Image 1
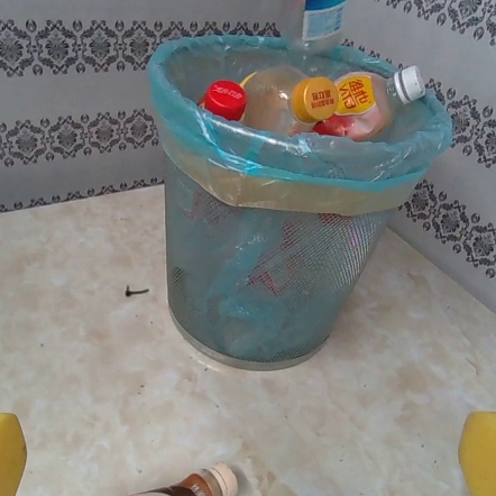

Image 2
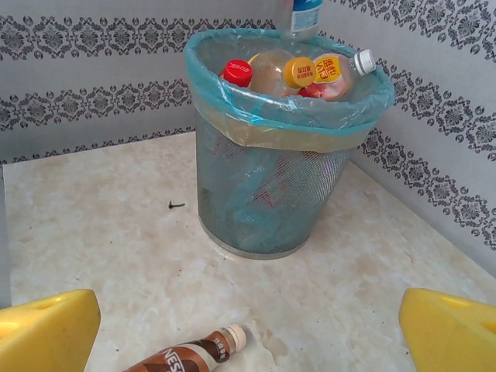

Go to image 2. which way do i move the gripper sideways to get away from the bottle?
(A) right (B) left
(B)
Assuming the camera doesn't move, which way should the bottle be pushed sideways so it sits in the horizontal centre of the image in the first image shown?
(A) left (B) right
(A)
